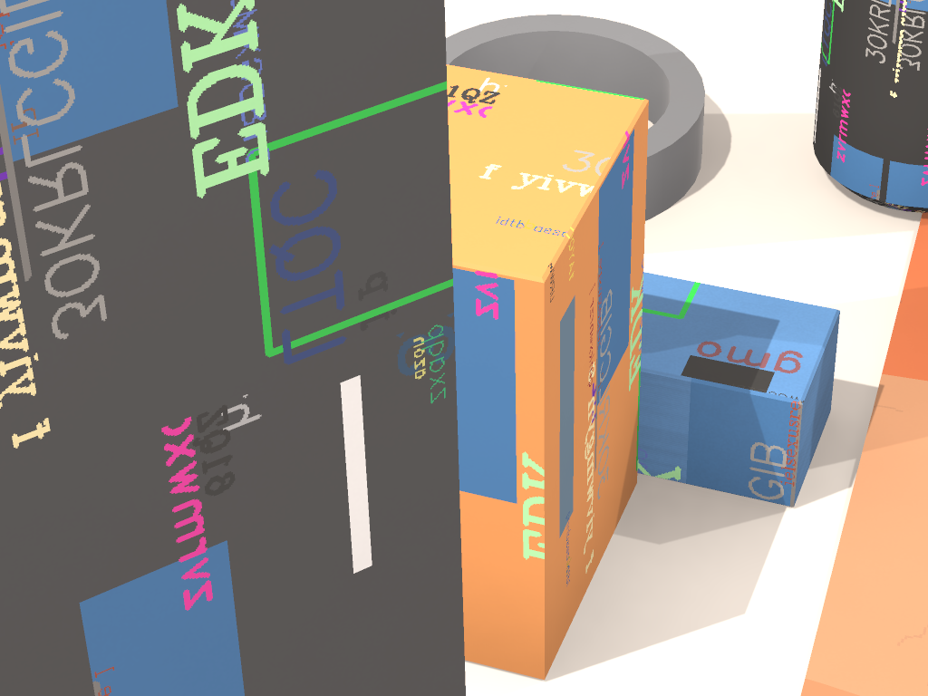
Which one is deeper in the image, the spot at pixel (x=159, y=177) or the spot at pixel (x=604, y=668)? spot at pixel (x=604, y=668)
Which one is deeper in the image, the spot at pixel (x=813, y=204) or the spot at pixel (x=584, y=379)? spot at pixel (x=813, y=204)
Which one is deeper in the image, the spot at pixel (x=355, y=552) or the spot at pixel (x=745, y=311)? spot at pixel (x=745, y=311)
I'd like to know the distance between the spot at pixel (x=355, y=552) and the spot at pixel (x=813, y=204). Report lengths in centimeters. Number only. 37.1
